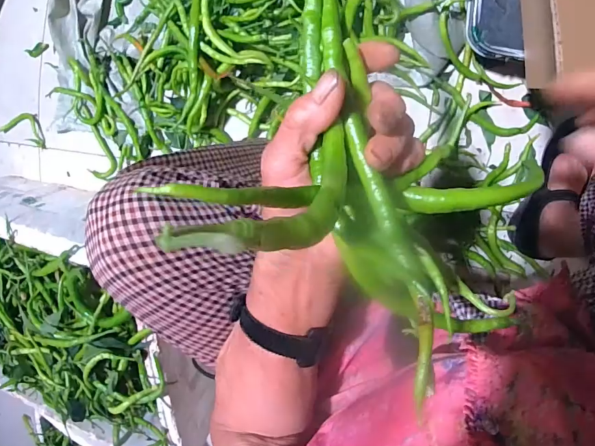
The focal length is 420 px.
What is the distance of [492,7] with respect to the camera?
1.483 ft

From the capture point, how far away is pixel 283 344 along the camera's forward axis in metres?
0.29

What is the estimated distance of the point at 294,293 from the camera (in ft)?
0.91

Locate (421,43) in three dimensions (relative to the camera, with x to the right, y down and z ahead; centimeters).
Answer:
(16.7, -25.2, 53.0)

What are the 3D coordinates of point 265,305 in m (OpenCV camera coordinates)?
(-0.023, 0.056, 0.285)

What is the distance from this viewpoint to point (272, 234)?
151 mm

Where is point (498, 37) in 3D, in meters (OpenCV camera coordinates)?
(0.257, -0.245, 0.466)

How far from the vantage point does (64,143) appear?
2.536ft

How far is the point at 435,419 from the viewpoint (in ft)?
0.77

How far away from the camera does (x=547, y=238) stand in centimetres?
52.6

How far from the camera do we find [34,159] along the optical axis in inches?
32.32

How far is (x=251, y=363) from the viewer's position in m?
0.30
